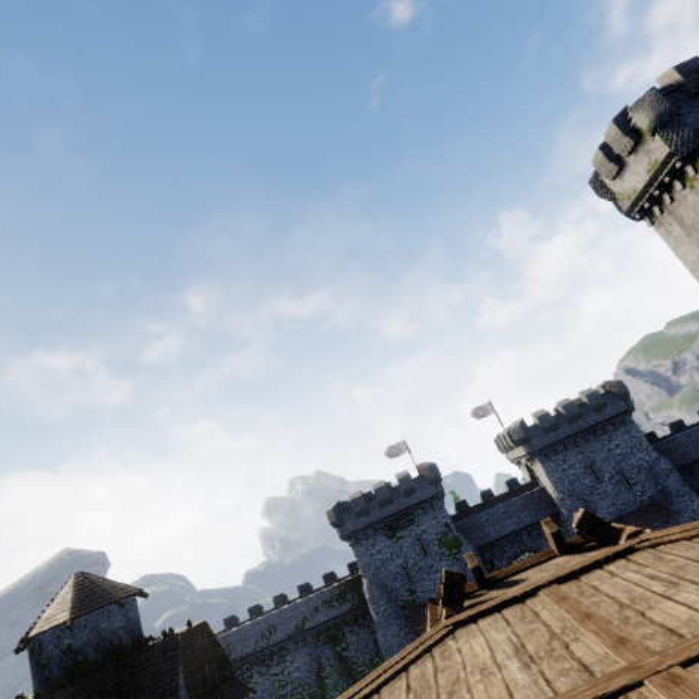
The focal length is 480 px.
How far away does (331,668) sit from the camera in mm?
46899

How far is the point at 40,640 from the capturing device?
24.4 meters

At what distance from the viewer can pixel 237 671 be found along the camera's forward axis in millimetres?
48823

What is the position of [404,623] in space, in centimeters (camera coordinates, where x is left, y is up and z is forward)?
(-479, -2460, 4508)

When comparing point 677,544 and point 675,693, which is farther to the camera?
point 677,544

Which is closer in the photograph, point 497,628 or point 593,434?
point 497,628

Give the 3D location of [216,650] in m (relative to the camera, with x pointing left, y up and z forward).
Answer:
(7.56, -16.83, 27.57)

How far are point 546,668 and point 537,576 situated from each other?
9.34 feet

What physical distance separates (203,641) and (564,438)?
35928mm

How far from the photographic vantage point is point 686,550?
17.4 feet

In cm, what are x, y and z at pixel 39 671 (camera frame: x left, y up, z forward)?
(1559, -1603, 2411)

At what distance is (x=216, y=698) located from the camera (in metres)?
25.3

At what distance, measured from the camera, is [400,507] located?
47.6m

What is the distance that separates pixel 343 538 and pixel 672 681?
47.6m

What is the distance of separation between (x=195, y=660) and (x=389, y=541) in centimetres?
2506

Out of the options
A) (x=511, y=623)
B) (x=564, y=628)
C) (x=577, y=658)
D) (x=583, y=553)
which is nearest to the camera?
(x=577, y=658)

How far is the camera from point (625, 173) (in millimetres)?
27685

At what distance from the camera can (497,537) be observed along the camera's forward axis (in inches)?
1922

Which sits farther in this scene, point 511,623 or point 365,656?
point 365,656

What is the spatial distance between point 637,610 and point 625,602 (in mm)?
274

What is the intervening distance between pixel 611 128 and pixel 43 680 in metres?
41.1

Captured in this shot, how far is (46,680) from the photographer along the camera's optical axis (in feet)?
78.4

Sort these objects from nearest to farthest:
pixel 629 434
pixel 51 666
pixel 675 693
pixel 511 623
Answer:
pixel 675 693 < pixel 511 623 < pixel 51 666 < pixel 629 434
